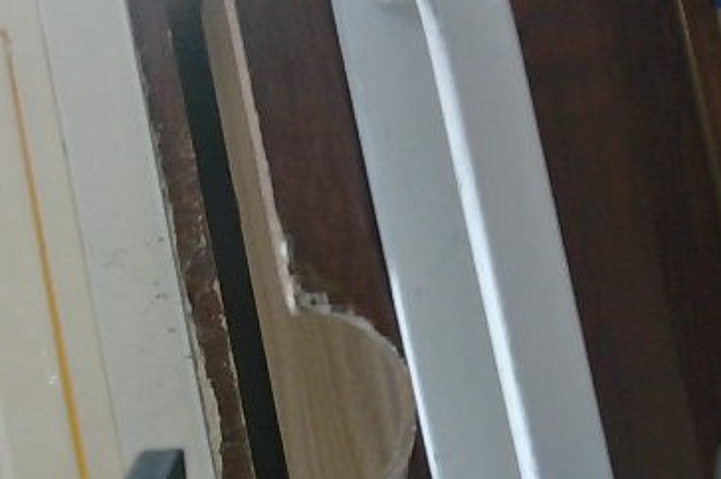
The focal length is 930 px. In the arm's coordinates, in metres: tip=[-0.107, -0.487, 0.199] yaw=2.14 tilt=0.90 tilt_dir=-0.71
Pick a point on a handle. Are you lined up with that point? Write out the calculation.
Handle: pixel (442, 109)
Going straight down, the gripper lands at: (496, 424)
Offset right in the image ≈ -0.028 m
Offset up in the image ≈ 0.049 m
Image right, in the arm's axes = (cos(yaw), sin(yaw)) = (cos(2.14), sin(2.14)) = (-0.539, 0.842)
Image up, in the arm's axes = (-sin(yaw), cos(yaw)) = (-0.842, -0.539)
Move = offset right × image right + offset up × image up = -0.028 × (-0.539, 0.842) + 0.049 × (-0.842, -0.539) = (-0.026, -0.050) m
New position = tip + move = (-0.107, -0.487) + (-0.026, -0.050) = (-0.133, -0.537) m
Length of the move = √((-0.026)² + (-0.050)²) = 0.056 m
Lined up (within 0.02 m)? 0.056 ≥ 0.02, so no
